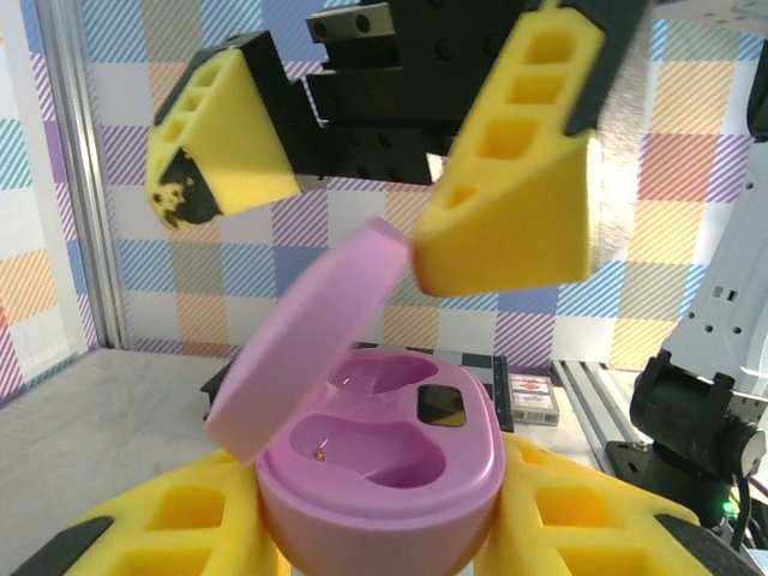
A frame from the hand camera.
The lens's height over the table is 33 cm.
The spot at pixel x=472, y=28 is 36 cm above the table.
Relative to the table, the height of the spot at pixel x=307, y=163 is 32 cm.
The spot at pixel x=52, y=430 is 0 cm above the table.
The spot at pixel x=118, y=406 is 0 cm above the table.
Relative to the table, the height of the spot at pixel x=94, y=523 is 28 cm.
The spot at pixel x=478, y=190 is 32 cm above the table.
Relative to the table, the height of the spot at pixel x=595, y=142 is 33 cm.
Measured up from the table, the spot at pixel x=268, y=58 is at 35 cm.
